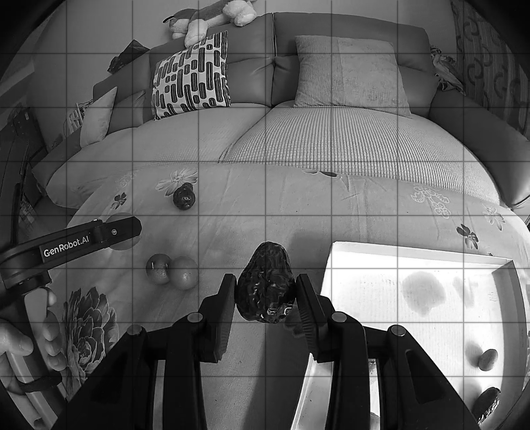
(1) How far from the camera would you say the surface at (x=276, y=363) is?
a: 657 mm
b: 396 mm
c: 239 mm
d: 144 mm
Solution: d
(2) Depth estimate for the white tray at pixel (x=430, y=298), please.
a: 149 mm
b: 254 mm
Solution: a
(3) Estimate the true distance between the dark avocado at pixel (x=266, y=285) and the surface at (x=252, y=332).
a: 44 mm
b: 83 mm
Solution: b
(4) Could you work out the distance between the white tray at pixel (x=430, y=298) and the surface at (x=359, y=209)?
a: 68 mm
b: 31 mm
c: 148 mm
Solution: c
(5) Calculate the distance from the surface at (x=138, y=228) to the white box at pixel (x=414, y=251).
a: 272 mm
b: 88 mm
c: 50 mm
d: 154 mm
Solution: a
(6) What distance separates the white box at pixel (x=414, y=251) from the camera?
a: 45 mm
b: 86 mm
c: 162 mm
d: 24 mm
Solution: c
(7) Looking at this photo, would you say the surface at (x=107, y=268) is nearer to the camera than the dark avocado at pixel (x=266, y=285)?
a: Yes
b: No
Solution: b
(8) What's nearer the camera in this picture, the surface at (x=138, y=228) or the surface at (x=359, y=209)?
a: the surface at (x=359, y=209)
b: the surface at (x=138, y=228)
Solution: b
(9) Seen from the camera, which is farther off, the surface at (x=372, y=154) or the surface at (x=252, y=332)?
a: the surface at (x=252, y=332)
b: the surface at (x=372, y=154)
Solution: b
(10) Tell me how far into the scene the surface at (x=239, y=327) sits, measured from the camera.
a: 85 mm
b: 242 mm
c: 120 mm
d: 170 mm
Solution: d
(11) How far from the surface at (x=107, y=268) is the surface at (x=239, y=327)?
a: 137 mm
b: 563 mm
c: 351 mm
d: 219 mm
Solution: d
